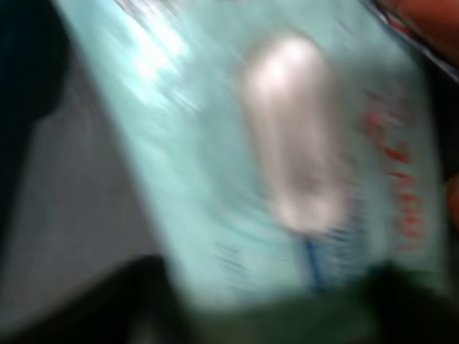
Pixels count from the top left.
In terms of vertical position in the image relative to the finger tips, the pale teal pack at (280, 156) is further up.
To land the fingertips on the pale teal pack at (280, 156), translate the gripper 1 cm right, 4 cm up and 0 cm forward.
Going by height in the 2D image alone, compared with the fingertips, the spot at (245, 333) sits lower.
